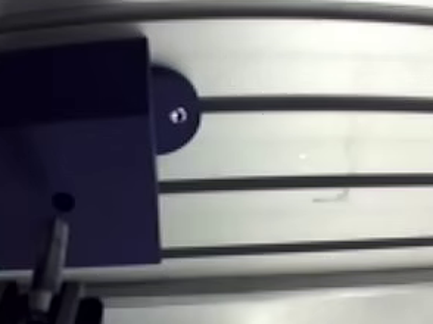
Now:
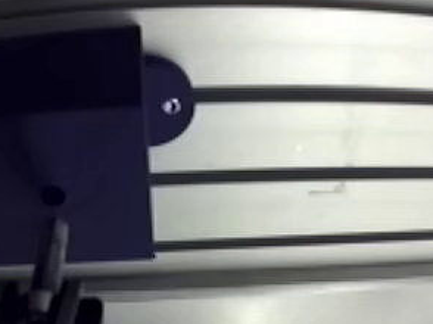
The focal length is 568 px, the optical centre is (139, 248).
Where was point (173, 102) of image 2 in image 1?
[179, 111]
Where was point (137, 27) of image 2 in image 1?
[145, 39]
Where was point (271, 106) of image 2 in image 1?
[276, 115]
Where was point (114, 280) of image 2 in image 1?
[123, 286]
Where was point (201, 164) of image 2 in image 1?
[206, 172]
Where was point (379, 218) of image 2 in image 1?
[383, 225]
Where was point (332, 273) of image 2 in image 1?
[337, 279]
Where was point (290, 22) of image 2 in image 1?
[293, 33]
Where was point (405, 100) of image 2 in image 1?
[407, 109]
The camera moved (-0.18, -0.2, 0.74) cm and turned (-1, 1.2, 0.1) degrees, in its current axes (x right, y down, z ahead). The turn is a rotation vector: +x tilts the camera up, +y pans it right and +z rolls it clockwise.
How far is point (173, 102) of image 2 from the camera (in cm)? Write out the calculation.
Same point in image 1: (179, 111)
Lens distortion: small
Corrected for the turn = (179, 111) rotated by (1, -1.2, -0.1) degrees = (167, 101)
Shift in x = 167 - 173 = -6 px, too small to triangulate
Estimated depth ≈ 24.9 cm
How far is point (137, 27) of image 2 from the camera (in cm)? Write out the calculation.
Same point in image 1: (145, 39)
Lens distortion: too large to triangulate
Estimated depth ≈ 23.1 cm
